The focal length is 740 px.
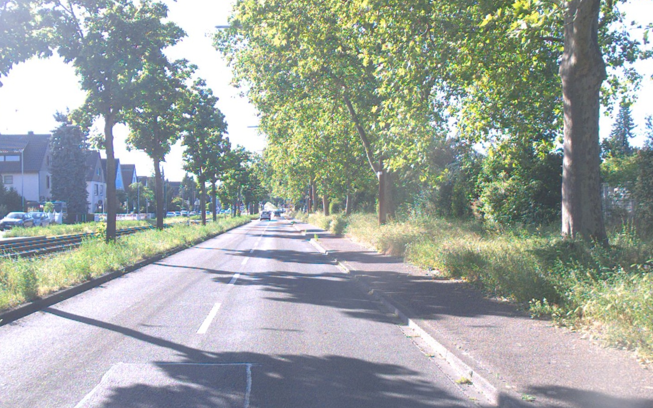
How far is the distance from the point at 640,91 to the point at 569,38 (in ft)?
21.0

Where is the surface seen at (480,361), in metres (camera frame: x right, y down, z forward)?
(1.48, 1.45, 7.21)

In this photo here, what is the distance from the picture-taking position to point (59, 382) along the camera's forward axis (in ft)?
21.5

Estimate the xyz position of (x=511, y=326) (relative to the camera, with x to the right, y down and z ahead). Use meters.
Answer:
(2.25, 1.42, 9.10)

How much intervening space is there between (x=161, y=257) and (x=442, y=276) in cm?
1075

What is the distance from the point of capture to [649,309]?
7.79m

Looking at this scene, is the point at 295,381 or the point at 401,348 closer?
the point at 295,381

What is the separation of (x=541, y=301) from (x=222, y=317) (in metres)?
4.32

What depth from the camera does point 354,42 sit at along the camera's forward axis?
18454 mm

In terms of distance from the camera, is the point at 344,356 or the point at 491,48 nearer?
the point at 344,356

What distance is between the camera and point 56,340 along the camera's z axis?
337 inches

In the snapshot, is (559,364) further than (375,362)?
No

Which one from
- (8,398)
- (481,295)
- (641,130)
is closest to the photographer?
(8,398)

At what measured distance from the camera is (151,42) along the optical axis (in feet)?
68.9

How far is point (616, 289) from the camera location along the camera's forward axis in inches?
350

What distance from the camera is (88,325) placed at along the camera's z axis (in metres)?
9.73

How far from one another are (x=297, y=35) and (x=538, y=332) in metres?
9.93

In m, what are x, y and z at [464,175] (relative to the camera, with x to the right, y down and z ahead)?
(7.78, -1.51, 42.34)

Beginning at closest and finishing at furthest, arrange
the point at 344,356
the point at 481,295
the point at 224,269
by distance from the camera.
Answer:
1. the point at 344,356
2. the point at 481,295
3. the point at 224,269

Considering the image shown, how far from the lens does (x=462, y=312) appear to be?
10384 mm

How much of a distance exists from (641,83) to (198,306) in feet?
38.4

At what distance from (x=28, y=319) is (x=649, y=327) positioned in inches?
311

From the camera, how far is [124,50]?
22.6 metres
